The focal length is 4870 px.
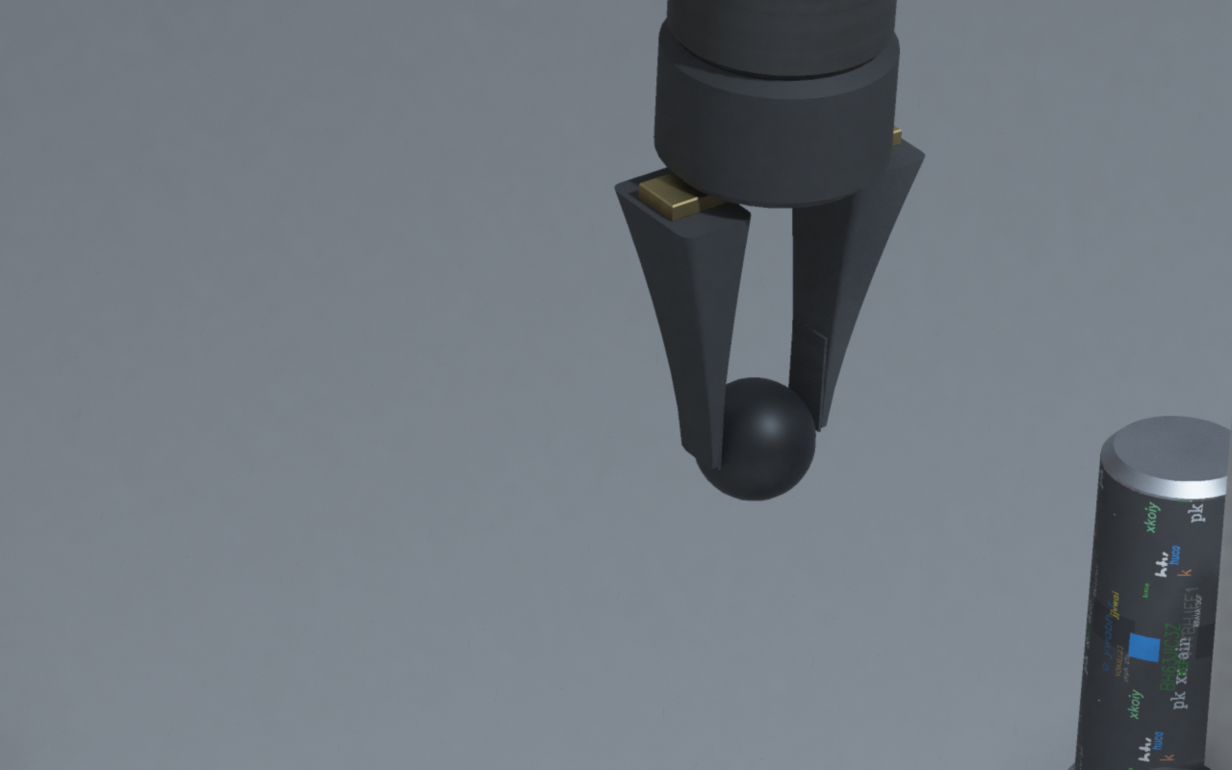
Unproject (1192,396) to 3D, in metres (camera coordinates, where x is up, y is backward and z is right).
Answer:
(-0.009, -3.816, 0.452)

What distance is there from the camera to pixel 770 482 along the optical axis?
1664mm

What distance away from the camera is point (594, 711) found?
339.2cm

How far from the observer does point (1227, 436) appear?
163.4 cm

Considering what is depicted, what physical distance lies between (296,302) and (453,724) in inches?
25.12

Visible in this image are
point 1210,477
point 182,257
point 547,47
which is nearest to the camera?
point 1210,477

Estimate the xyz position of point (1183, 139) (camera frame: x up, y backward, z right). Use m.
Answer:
(0.213, -4.223, 0.493)

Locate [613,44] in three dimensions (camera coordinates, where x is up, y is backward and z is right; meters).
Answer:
(0.305, -4.367, -0.002)

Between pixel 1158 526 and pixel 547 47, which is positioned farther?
pixel 547 47

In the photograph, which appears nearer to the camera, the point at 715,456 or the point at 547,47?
the point at 715,456

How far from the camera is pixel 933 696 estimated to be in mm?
3420

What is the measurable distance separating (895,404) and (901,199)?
84.90 inches

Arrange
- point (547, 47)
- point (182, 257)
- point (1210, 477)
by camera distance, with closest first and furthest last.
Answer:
point (1210, 477) → point (182, 257) → point (547, 47)

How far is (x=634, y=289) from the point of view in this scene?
3.952 m

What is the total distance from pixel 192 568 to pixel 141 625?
0.086m

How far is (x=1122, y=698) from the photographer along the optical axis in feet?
5.406

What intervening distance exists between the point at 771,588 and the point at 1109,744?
1885mm

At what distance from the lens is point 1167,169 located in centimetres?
416.9

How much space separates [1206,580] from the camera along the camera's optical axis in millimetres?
1622

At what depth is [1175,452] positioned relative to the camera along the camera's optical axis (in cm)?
162.3

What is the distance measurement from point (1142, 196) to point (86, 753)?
1.204 m

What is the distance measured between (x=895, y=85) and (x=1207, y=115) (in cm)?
270.9

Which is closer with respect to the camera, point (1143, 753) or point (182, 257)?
point (1143, 753)
